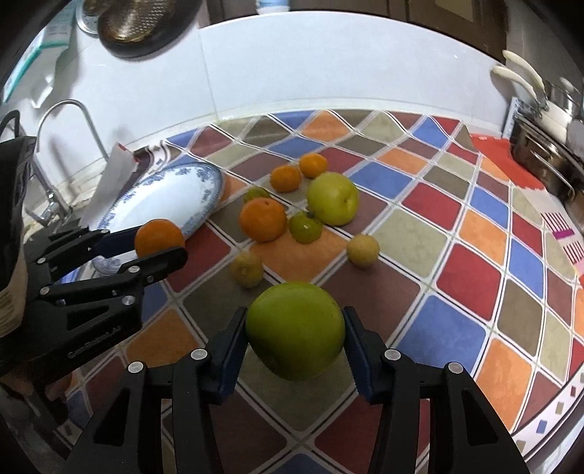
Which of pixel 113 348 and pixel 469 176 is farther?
pixel 469 176

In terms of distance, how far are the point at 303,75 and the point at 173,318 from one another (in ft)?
1.379

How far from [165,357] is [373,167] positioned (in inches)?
12.69

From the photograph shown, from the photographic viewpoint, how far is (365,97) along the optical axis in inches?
13.70

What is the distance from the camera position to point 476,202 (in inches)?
8.95

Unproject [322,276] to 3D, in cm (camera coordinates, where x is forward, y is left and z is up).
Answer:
(18.1, -2.2, -2.1)

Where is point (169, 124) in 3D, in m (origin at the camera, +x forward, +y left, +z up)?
(0.356, 0.258, 0.260)

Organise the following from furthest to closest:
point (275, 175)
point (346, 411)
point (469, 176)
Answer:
point (469, 176)
point (275, 175)
point (346, 411)

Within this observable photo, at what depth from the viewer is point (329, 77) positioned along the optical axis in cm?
31.9

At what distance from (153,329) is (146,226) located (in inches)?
3.48

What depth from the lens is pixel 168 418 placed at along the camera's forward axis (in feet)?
0.360

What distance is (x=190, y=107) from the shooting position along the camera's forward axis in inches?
13.29

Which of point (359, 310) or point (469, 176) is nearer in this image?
point (359, 310)

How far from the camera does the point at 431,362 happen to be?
0.409 feet

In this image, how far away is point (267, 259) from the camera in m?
0.197

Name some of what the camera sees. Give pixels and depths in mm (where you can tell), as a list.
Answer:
- orange [158,236]: 142 mm
- faucet [90,125]
- big green apple [294,329]: 87 mm
- chequered mat [438,236]: 197 mm

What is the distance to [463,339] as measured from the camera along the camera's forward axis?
0.130 m

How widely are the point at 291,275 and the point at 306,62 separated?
0.371 meters
